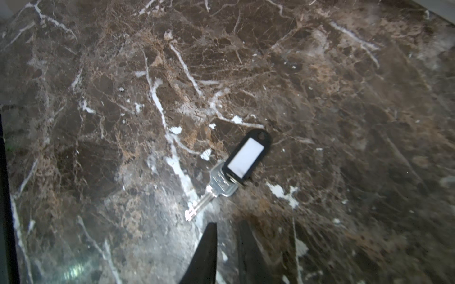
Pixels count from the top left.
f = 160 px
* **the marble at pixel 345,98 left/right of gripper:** right
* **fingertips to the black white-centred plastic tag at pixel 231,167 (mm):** 45
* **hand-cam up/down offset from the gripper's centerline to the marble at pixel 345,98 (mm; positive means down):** -58
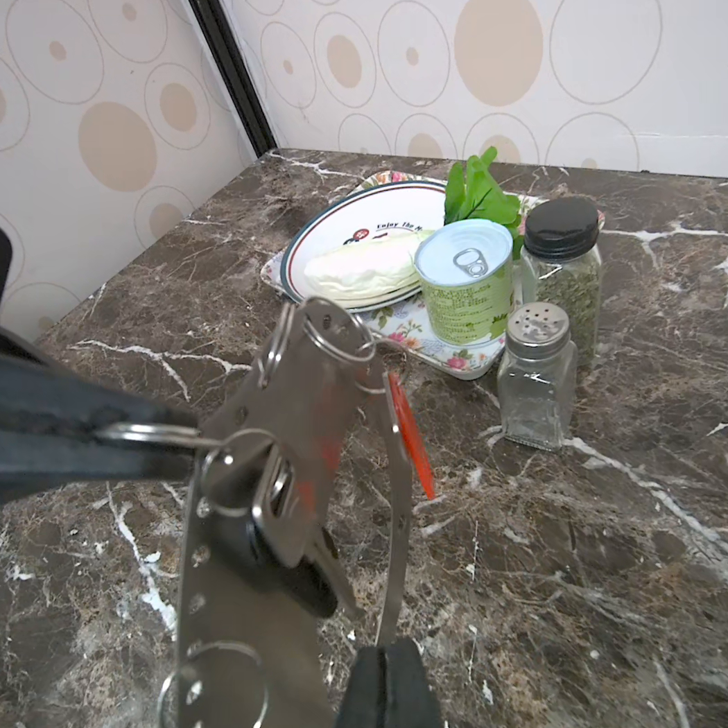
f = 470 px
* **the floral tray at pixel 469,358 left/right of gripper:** right
